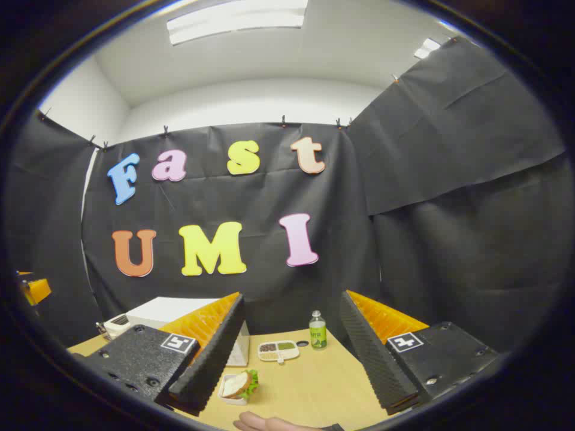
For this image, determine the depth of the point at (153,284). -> 78.1 centimetres
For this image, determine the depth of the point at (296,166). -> 111.7 centimetres
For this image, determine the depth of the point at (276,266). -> 94.9 centimetres
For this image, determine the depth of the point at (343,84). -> 182.9 centimetres
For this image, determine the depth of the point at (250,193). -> 104.7 centimetres
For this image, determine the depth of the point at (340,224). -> 102.9 centimetres
